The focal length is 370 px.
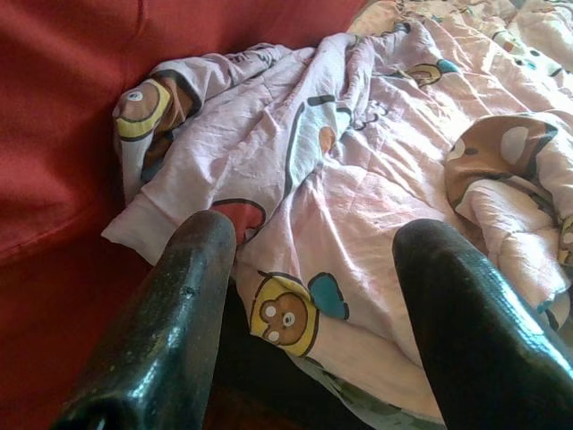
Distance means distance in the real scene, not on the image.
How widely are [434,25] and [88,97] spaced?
0.810m

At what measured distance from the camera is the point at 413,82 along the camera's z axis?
2.004 ft

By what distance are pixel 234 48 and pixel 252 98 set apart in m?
0.104

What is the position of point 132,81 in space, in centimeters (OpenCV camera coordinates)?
(-12.5, -10.8, 29.7)

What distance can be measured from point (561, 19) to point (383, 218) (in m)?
1.063

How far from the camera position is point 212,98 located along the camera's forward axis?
1.170ft

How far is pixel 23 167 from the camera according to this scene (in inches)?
9.37

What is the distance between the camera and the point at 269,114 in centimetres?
36.5

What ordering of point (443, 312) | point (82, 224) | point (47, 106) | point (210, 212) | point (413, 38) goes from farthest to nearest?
point (413, 38), point (82, 224), point (47, 106), point (210, 212), point (443, 312)

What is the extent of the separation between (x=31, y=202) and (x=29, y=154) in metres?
0.035

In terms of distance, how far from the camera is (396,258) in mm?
104

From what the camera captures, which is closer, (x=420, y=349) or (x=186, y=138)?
(x=420, y=349)

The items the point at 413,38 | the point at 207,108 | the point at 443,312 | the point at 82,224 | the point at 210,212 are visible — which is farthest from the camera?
the point at 413,38

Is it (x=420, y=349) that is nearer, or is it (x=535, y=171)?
(x=420, y=349)

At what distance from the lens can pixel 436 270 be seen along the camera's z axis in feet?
0.256

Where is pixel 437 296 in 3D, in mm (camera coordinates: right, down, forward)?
(32, 18, 76)

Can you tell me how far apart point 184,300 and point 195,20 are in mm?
320

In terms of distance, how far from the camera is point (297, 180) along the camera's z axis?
364mm

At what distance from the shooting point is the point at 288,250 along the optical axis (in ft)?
1.127

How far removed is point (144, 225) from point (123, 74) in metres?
0.121

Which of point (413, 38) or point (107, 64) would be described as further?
point (413, 38)

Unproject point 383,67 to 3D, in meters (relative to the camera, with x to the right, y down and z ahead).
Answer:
(0.180, -0.267, 0.657)

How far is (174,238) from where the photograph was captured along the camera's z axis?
85mm
